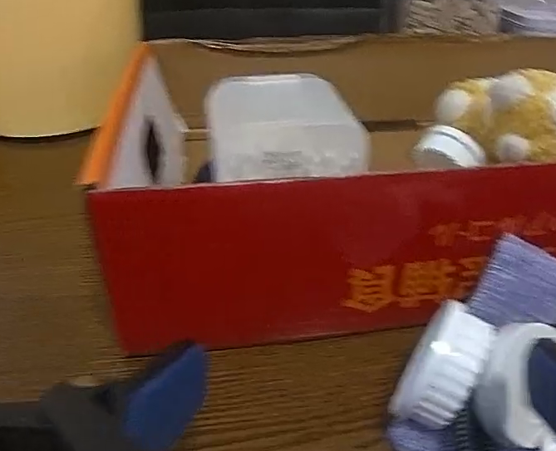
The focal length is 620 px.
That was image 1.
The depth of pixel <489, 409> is 168 mm.
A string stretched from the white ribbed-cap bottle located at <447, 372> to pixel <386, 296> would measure 61 mm.
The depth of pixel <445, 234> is 218 mm.
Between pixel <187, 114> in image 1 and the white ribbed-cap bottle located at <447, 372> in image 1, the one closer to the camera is the white ribbed-cap bottle located at <447, 372> in image 1.
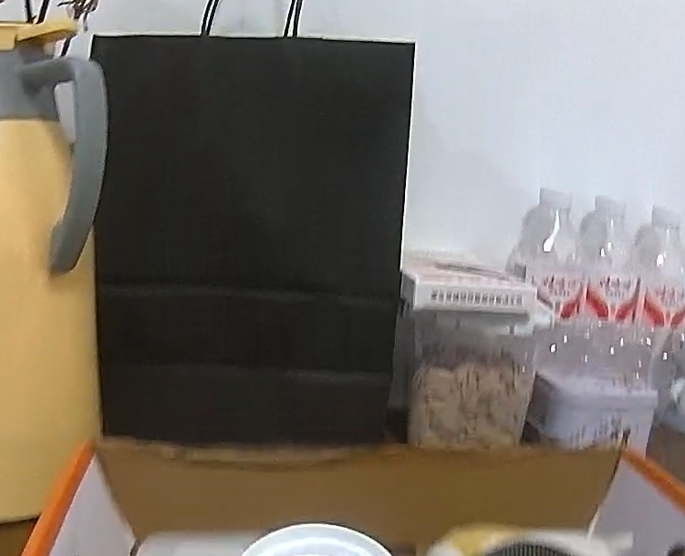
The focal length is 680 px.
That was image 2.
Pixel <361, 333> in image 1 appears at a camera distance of 239 mm.
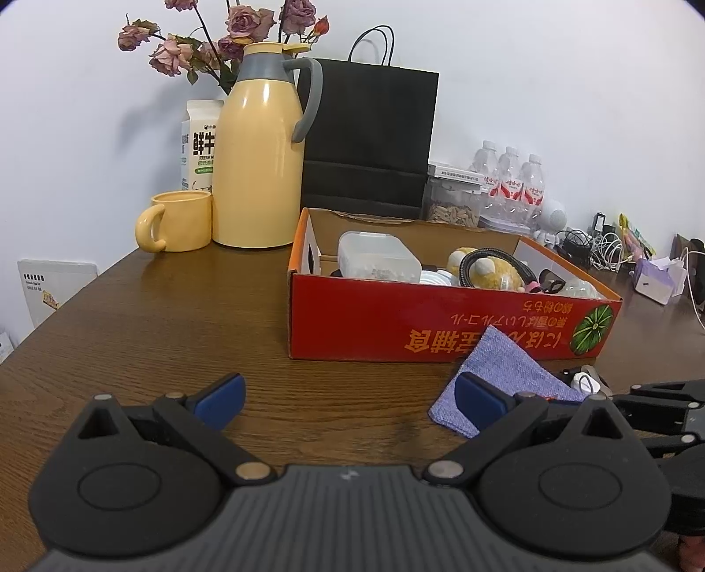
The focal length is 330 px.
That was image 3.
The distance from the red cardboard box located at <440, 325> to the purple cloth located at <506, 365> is 63 mm.
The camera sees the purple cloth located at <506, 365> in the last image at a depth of 233 mm.
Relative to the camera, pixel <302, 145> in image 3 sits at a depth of 444 mm.
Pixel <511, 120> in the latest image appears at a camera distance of 624 mm.
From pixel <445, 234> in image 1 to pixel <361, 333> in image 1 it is 52 mm.
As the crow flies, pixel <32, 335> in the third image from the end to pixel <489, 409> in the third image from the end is 182 mm.
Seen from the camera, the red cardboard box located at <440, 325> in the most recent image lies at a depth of 239 mm.
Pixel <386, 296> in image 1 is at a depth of 229 mm.
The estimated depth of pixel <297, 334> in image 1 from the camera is 233 mm.
